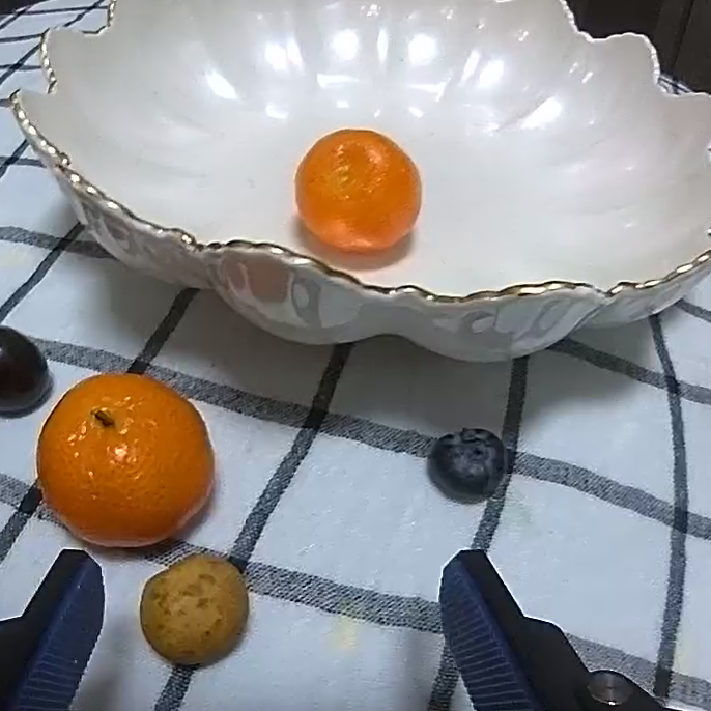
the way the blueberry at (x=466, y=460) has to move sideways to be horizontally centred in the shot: left.
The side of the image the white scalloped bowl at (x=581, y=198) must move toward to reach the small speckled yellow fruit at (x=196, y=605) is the left.
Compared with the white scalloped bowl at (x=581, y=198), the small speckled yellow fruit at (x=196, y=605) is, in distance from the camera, closer.
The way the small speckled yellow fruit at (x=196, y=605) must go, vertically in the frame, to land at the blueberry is up.
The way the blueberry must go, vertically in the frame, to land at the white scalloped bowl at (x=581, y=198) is up.
